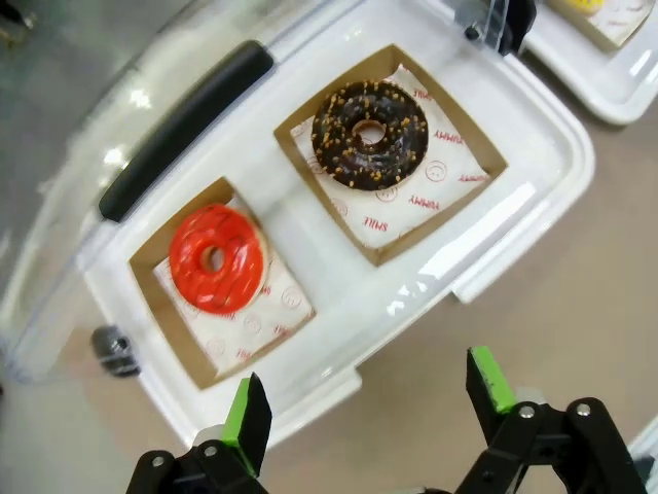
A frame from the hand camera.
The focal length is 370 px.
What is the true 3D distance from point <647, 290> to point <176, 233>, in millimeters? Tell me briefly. The distance of point <647, 290> from point <176, 233> is about 442 mm.
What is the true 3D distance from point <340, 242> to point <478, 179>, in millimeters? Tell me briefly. The distance of point <340, 242> from point <478, 179> is about 126 mm.
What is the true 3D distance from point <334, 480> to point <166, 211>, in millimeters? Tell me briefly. The distance of point <334, 480> from point <166, 211> is about 307 mm.
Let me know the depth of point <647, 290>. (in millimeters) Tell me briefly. From the lens, point <647, 290> is about 258 mm away.
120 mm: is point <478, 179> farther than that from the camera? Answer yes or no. yes
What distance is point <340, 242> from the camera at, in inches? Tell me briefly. The distance between the lens and point <340, 242> is 12.1 in.
